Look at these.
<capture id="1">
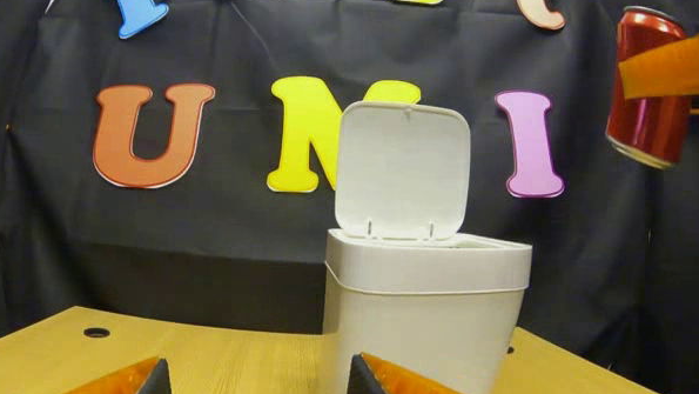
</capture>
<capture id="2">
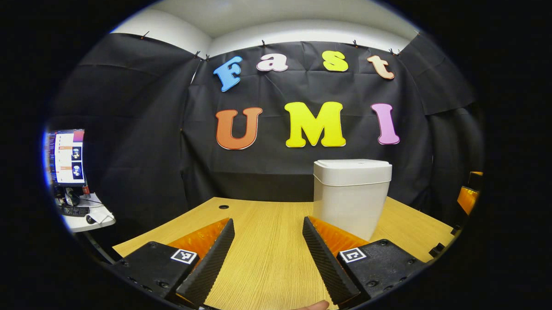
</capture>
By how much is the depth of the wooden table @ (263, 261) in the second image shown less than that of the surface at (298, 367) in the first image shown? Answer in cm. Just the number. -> 27.0
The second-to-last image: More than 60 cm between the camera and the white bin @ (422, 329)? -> no
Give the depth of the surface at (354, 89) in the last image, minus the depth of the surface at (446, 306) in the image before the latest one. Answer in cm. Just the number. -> 45.2
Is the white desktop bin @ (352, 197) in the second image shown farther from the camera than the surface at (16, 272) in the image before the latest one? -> no
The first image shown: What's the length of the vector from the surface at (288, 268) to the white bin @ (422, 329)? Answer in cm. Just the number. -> 47.6
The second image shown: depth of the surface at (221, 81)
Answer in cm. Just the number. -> 83.2
